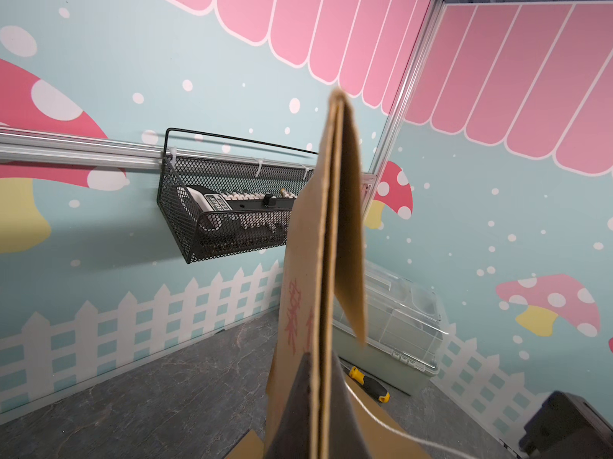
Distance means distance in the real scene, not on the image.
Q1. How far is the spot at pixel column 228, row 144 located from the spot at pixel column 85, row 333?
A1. 41.8 cm.

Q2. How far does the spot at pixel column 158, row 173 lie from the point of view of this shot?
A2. 45.8 cm.

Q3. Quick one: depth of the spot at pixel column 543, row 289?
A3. 60.5 cm.

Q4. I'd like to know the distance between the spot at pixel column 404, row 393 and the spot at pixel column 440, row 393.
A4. 12.2 cm.

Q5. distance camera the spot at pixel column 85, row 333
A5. 49.0 cm.

